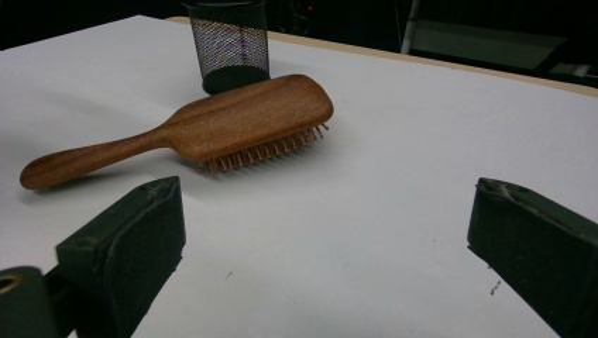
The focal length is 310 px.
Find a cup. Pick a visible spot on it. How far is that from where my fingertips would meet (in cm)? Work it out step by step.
Where the fingertips would meet: at (322, 186), depth ≈ 11.2 cm
Cup: at (227, 21), depth ≈ 29.4 cm
Forward = object depth - fingertip depth = 29.4 - 11.2 = 18.2 cm
Right of the fingertips ≈ -7.7 cm
Down from the fingertips ≈ -14.8 cm
Total distance = sqrt(forward^2 + right^2 + down^2) = sqrt(18.2^2 + (-7.7)^2 + (-14.8)^2) = 24.7 cm
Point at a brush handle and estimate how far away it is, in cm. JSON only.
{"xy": [62, 165], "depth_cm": 22.0}
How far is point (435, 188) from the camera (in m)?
0.23
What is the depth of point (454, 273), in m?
0.18
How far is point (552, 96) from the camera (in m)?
0.35
